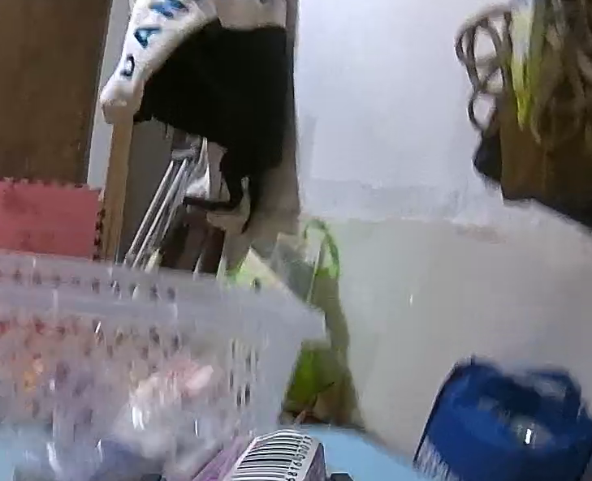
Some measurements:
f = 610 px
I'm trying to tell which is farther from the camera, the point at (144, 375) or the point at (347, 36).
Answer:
point at (347, 36)
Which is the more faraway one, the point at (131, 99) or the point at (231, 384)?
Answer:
point at (131, 99)
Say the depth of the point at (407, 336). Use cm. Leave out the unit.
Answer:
109
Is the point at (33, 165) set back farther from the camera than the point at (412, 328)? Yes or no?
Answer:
Yes
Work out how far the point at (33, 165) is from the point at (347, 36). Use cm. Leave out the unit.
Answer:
194
